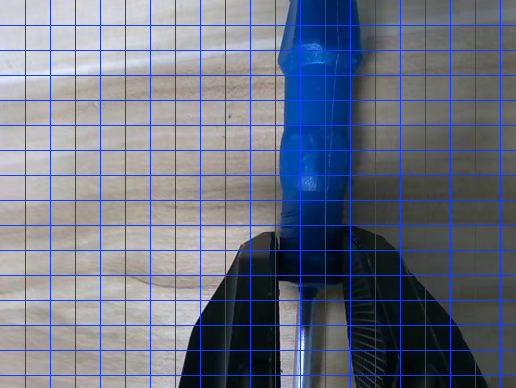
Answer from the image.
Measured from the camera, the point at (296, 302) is 10 cm away.
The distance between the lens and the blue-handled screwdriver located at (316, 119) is 10 cm.
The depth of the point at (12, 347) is 13 cm.
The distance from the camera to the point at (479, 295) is 10 cm.
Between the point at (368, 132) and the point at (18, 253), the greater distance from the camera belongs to the point at (18, 253).
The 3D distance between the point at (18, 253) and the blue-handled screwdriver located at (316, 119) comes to 11 cm.
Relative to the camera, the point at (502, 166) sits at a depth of 10 cm.
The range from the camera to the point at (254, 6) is 13 cm.
